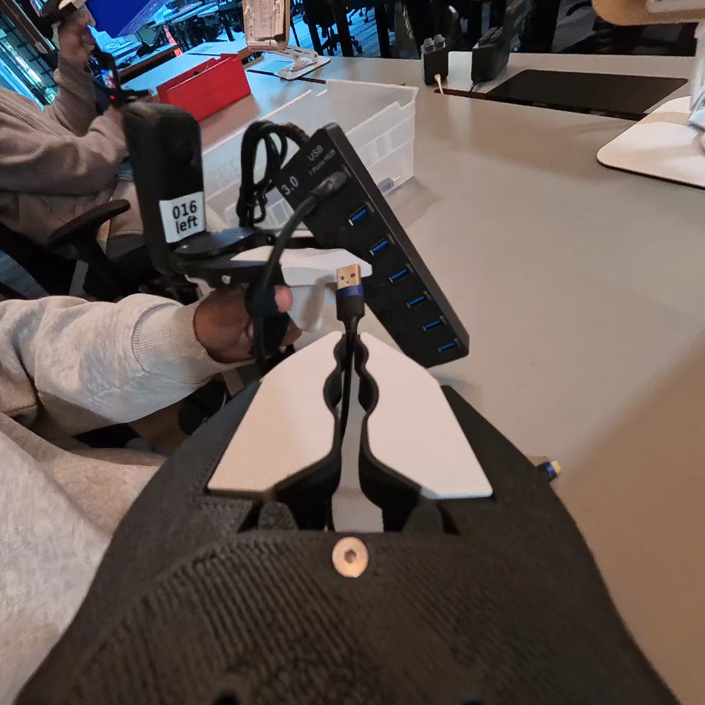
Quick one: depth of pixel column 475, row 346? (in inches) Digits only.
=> 10.3
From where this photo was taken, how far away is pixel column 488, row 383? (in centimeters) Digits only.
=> 24.1
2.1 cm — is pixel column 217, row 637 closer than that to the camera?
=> No
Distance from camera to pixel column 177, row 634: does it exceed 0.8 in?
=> Yes
